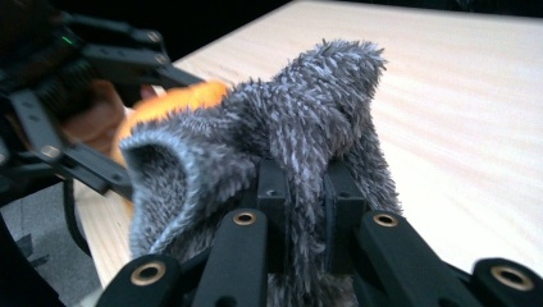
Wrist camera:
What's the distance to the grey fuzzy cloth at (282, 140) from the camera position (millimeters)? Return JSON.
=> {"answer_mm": 83}
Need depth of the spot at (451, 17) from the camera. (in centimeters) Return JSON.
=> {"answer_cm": 43.9}
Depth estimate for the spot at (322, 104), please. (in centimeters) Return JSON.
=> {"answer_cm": 8.4}
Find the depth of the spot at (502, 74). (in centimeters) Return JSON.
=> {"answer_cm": 31.3}
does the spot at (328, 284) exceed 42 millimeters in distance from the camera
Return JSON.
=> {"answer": true}
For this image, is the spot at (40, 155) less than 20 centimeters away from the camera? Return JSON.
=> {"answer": true}
